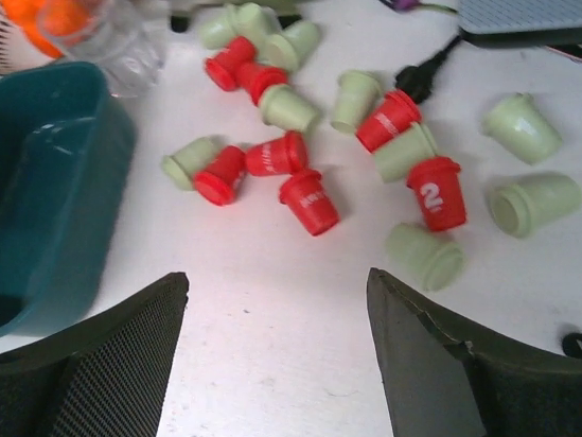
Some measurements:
Estimate the distance that separates the spot at <402, 287> and the spot at <165, 207>.
A) 275 millimetres
B) 917 millimetres
C) 614 millimetres
D) 411 millimetres
A
how much further back is the spot at <225, 31> compared to the spot at <417, 129>
A) 103 millimetres
B) 220 millimetres
C) 469 millimetres
A
what's the gap in depth from the spot at <35, 329> to the spot at <165, 207>
A) 69 millimetres
B) 107 millimetres
C) 168 millimetres
A
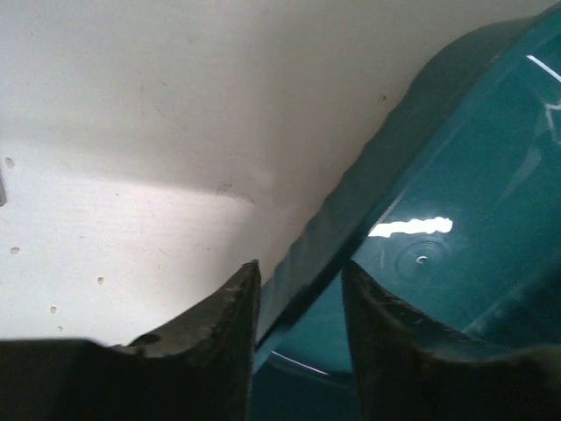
Estimate the distance that separates the spot at <350, 155> and the spot at <521, 225>.
A) 165 millimetres
B) 107 millimetres
B
what's the gap in depth from the spot at <3, 149> to the spot at <122, 291>
A) 44 millimetres
B) 22 millimetres
A
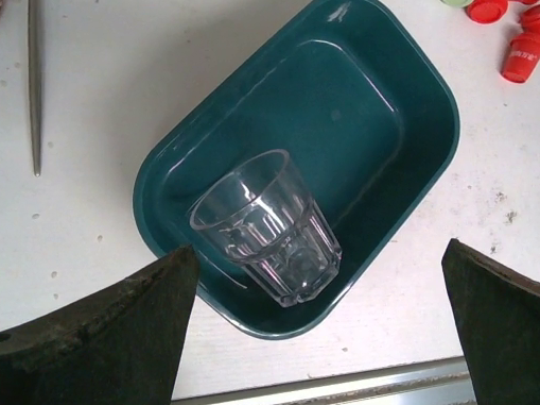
Estimate the distance that separates the spot at <296, 381> and the spot at <326, 294>.
A) 50 millimetres
B) 108 millimetres
B
what's the gap in depth from the spot at <83, 308> to the spot at <137, 70>
A) 148 millimetres
B) 225 millimetres
B
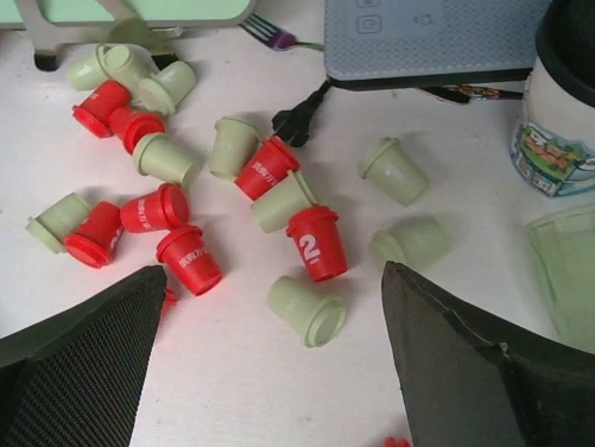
Estimate the distance that separates the spot at <336, 303> and the spot at <77, 32>.
A) 675 millimetres
B) 322 millimetres
C) 2975 millimetres
D) 1417 millimetres
B
what's the gap in depth from the spot at <434, 19> to the spot at <77, 32>
A) 38 millimetres
B) 101 millimetres
C) 62 millimetres
C
